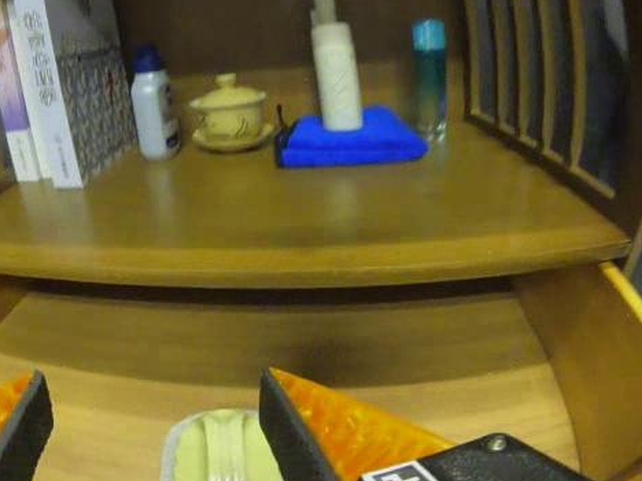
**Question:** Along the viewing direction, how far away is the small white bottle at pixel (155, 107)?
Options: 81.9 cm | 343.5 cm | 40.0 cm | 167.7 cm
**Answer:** 40.0 cm

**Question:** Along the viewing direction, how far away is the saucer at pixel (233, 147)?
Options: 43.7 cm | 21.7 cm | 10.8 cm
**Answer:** 43.7 cm

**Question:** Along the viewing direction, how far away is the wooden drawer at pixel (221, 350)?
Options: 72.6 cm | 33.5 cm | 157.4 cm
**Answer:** 33.5 cm

